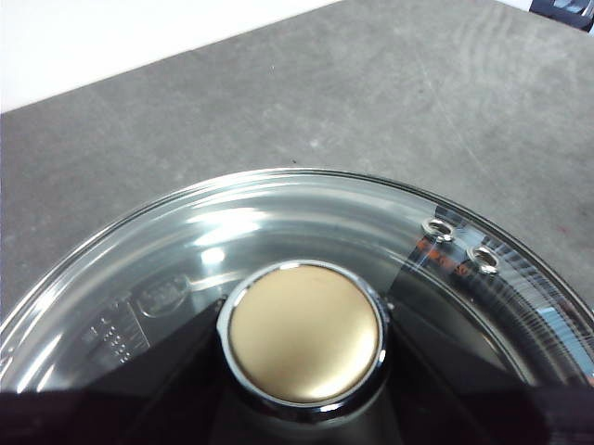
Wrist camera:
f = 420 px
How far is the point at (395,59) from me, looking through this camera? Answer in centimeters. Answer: 61.5 cm.
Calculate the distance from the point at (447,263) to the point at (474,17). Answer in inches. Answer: 27.8 in.
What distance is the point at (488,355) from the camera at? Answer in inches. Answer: 5.9 in.
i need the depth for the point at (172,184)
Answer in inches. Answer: 17.0 in.
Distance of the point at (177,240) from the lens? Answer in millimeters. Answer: 175 mm.
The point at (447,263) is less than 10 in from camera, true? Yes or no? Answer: Yes.
